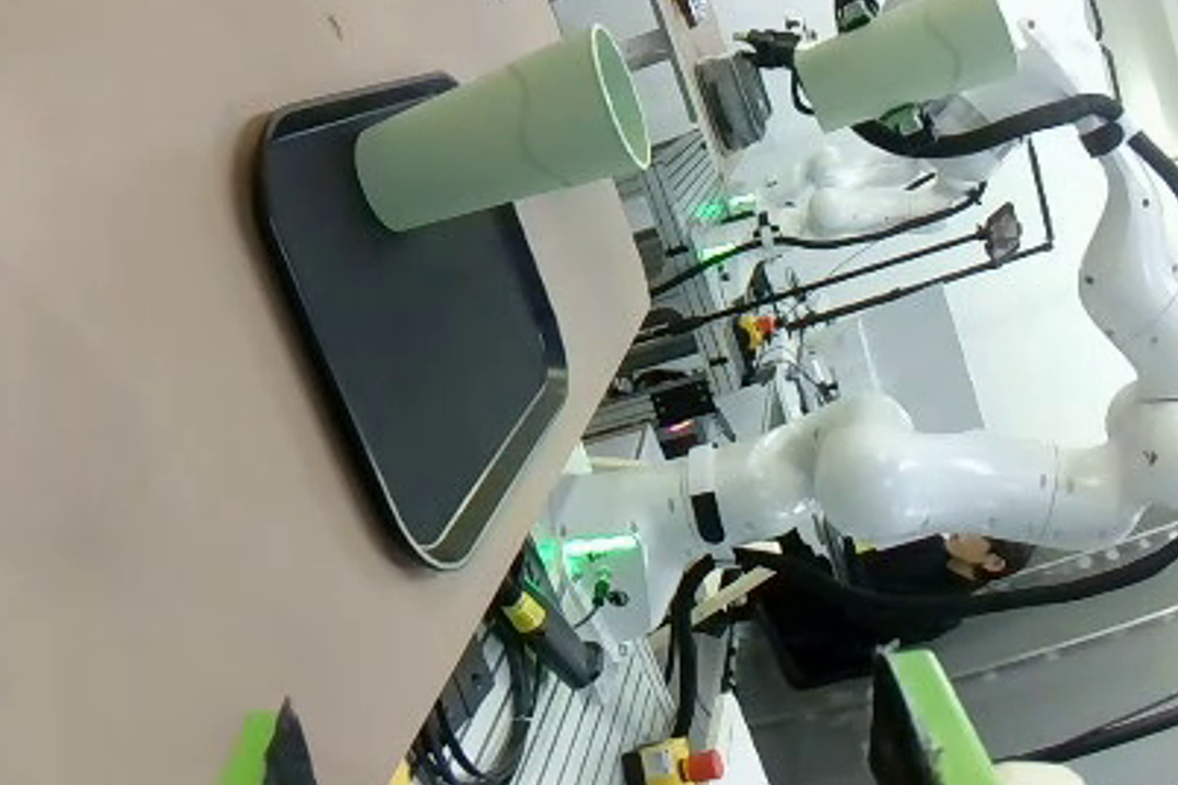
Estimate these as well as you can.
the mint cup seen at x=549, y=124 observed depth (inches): 21.5
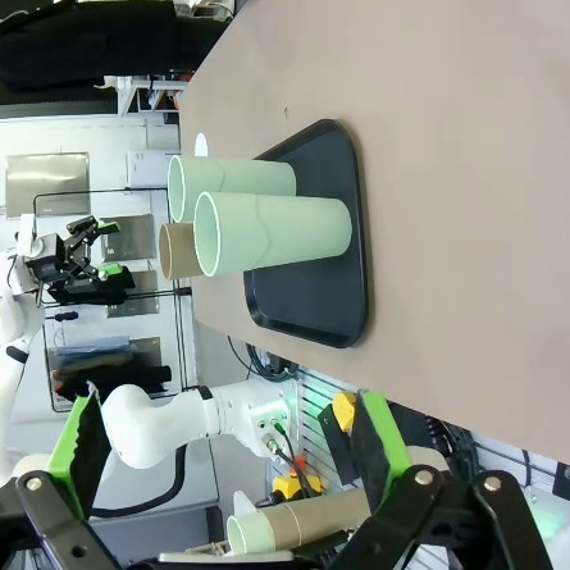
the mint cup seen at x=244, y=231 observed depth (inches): 17.5
